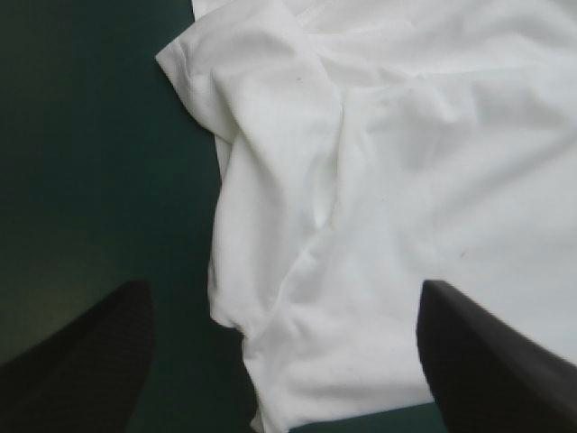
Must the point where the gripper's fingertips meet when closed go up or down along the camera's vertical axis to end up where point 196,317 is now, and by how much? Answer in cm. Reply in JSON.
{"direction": "down", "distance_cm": 4.2}

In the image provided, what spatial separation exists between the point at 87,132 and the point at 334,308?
0.184 metres

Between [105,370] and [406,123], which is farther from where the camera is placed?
[406,123]

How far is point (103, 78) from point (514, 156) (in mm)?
268

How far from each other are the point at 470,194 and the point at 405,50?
0.104 meters

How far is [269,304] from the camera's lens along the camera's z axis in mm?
251

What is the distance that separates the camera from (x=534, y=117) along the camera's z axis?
0.300 m

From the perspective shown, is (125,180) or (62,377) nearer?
(62,377)

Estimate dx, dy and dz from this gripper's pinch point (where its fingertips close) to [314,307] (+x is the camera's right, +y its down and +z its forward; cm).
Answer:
(1.6, 3.6, 14.5)

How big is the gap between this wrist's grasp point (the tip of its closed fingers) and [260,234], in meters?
0.144

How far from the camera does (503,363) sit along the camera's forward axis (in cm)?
7.9

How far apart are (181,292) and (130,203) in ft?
0.204

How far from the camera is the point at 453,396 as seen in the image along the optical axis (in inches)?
3.91

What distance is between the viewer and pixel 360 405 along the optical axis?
0.261 metres

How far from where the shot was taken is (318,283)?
26.7 cm

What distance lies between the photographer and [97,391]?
88 mm

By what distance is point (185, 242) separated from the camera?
27.1cm

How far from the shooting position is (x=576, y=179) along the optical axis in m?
0.299

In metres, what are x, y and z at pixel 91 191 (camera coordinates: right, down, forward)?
(-0.116, -0.002, 0.269)

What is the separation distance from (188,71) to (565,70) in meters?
0.252

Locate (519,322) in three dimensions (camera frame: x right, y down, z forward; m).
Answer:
(0.146, 0.080, 0.281)

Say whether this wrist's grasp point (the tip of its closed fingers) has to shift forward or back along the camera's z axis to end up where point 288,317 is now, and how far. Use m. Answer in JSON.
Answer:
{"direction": "forward", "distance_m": 0.139}

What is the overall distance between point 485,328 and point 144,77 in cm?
25.0

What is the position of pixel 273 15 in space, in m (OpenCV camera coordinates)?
(-0.007, -0.113, 0.284)

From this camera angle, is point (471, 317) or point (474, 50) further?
point (474, 50)
